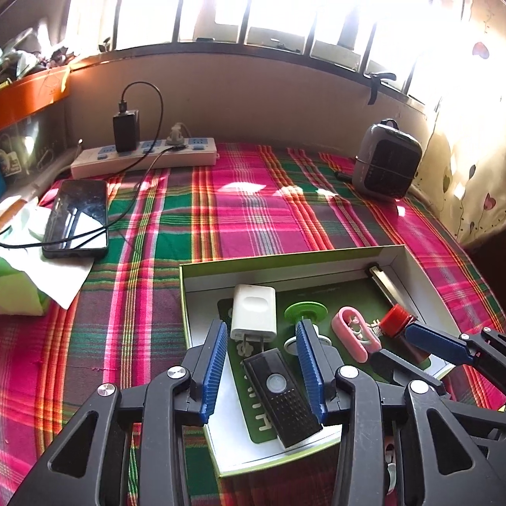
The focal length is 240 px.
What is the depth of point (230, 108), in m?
0.43
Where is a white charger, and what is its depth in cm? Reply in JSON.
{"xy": [254, 313], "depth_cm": 17.4}
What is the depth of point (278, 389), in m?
0.14
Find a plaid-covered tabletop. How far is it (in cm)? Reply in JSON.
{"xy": [245, 218], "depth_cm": 28.4}
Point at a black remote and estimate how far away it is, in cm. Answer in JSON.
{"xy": [281, 397], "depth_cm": 13.2}
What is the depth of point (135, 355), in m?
0.15
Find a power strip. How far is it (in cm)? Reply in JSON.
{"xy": [143, 157], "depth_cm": 31.8}
